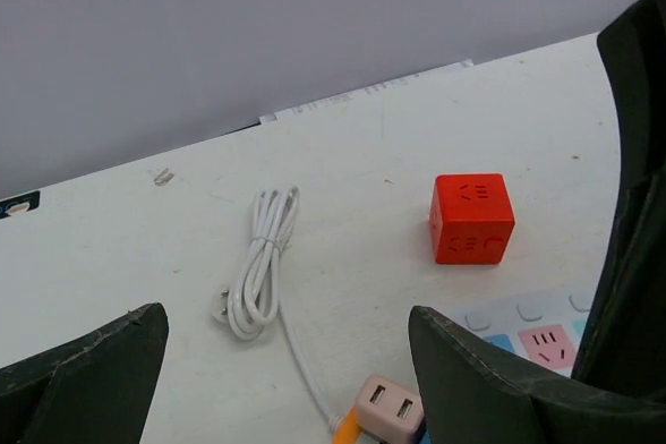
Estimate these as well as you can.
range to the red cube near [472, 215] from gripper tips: 10.7 in
